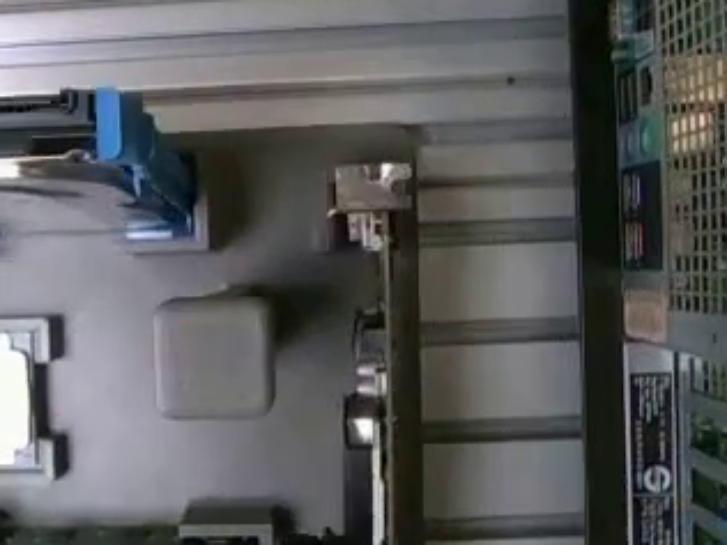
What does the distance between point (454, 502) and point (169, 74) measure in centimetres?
20.6

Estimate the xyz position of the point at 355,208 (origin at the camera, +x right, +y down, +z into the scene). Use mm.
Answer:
(-3, -16, 236)

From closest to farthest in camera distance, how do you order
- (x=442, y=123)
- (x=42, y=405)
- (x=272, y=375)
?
(x=272, y=375) < (x=42, y=405) < (x=442, y=123)

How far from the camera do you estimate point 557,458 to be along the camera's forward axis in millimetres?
367

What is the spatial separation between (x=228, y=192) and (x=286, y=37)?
0.219 feet

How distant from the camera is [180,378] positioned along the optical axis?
0.213 metres

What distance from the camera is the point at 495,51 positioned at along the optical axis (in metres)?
0.367

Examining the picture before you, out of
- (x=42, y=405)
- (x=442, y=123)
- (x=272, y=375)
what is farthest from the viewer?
(x=442, y=123)

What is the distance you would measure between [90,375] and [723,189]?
0.230 m

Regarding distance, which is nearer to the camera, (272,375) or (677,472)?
(272,375)

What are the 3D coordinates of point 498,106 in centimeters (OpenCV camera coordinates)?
(5.2, -6.5, 36.7)

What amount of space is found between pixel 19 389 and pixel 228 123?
0.435 ft

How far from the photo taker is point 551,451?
367 mm

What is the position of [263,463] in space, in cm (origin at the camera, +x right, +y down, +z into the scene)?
(-3.9, 7.4, 34.8)

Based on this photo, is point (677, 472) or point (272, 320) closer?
point (272, 320)

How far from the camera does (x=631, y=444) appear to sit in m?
0.354

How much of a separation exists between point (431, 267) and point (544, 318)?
0.048 m

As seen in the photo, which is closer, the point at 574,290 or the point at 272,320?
the point at 272,320

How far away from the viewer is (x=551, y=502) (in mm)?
367

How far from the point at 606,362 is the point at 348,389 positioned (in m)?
0.098

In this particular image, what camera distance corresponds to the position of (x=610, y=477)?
1.163 ft

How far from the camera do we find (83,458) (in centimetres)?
34.4

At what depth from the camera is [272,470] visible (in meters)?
0.348
